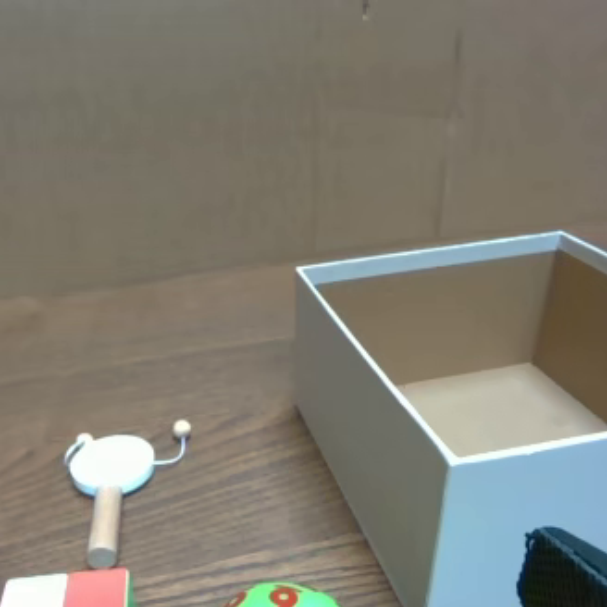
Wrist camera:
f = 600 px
**Which side, right or left, should the arm veer to deliberately nudge the container @ [600, 491]?**
right

**For someone behind the camera facing the same way, is the container @ [600, 491] on their right-hand side?**
yes

